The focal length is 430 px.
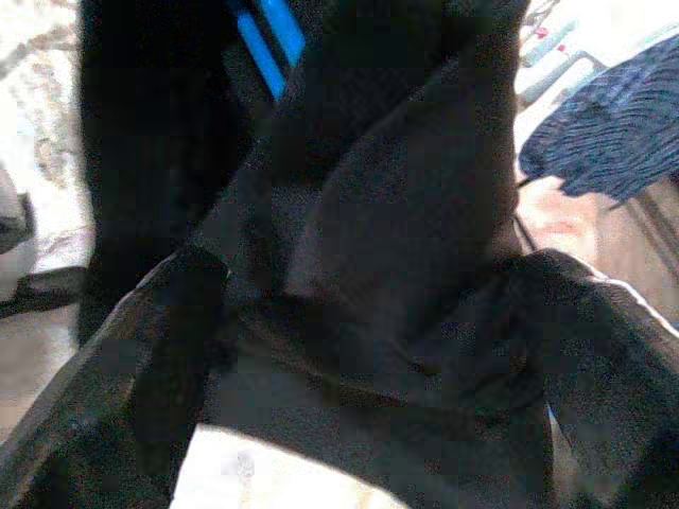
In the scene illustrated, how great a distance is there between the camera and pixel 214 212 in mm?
92

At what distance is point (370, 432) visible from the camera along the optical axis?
104 mm

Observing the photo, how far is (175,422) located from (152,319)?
0.021 meters

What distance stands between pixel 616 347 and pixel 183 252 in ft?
0.268

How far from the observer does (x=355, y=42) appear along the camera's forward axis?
0.067m

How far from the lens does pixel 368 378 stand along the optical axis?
10.1 centimetres

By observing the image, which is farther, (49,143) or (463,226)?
(49,143)

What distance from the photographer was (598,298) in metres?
0.073

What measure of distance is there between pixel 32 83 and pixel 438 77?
3.317 ft

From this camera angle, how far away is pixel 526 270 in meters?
0.093

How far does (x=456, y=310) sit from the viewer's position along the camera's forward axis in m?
0.096

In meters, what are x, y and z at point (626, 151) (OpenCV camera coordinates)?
(0.462, -0.159, 0.690)

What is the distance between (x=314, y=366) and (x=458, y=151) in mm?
65

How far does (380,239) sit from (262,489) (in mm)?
775

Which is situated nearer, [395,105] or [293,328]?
[395,105]

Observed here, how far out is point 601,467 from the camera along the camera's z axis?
6.3 centimetres

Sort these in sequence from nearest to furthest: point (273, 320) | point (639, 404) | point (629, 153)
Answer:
point (639, 404)
point (273, 320)
point (629, 153)

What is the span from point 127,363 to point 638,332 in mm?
73

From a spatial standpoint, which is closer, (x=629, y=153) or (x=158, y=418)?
(x=158, y=418)

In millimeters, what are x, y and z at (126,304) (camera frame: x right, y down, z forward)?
(-34, 9, 68)

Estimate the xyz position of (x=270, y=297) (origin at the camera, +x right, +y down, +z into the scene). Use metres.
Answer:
(-0.016, 0.011, 0.097)

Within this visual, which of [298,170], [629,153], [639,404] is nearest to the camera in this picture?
[639,404]

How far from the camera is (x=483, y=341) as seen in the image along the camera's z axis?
0.307 feet
